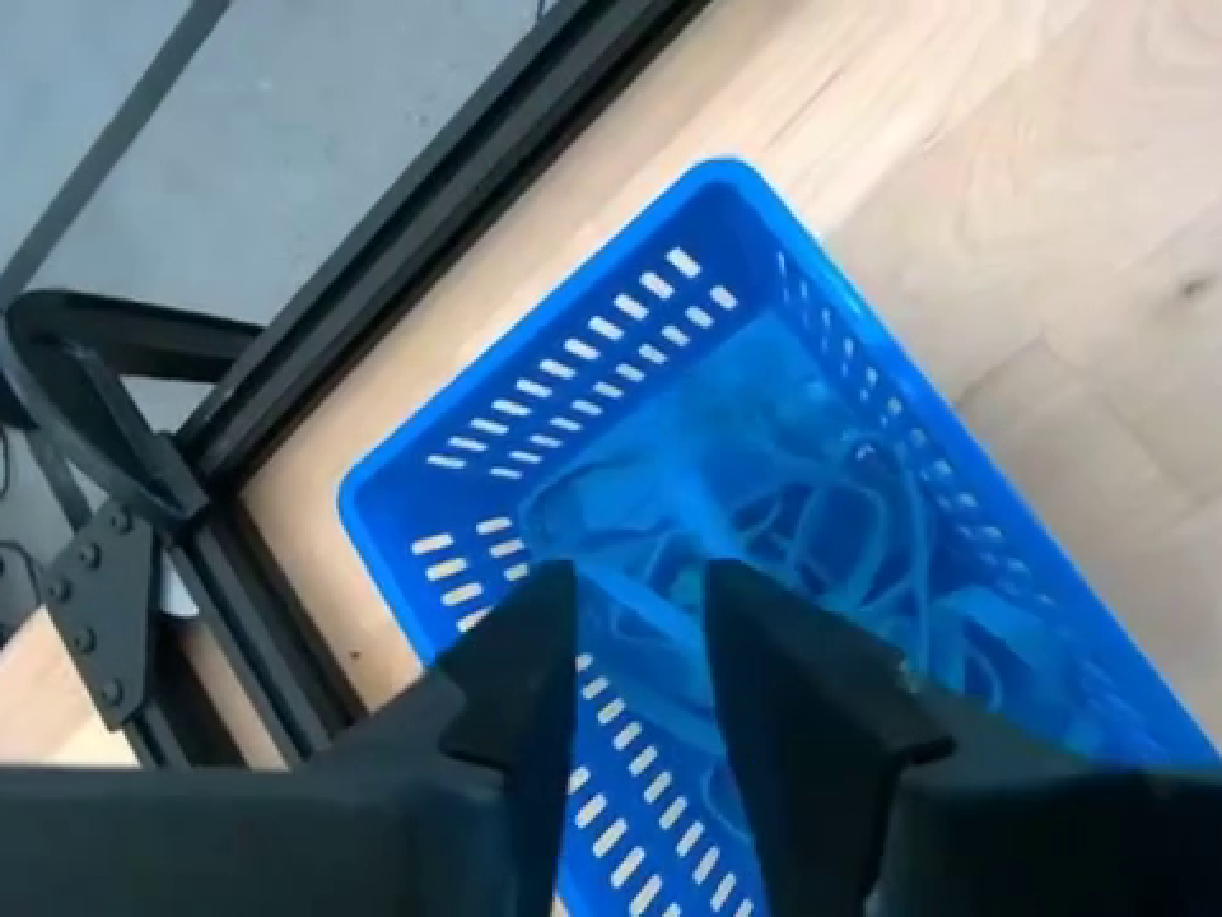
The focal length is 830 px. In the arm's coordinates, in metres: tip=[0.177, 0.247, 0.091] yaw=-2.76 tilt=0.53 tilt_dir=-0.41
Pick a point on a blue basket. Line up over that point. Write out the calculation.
Blue basket: at (696, 419)
Where the gripper would land: (765, 553)
Gap right in the picture ≈ -0.016 m
Gap up in the picture ≈ 0.033 m
Picture right, in the arm's axes = (cos(yaw), sin(yaw)) = (cos(-2.76), sin(-2.76)) = (-0.928, -0.372)
Picture up, in the arm's axes = (-sin(yaw), cos(yaw)) = (0.372, -0.928)
Move = gap right * picture right + gap up * picture up = -0.016 * (-0.928, -0.372) + 0.033 * (0.372, -0.928) = (0.027, -0.025) m
Goal = tip + move = (0.177, 0.247) + (0.027, -0.025) = (0.204, 0.222) m
Length of the move = sqrt(0.027^2 + (-0.025)^2) = 0.037 m
Lined up already (within 0.02 m)? 0.037 >= 0.02, so no
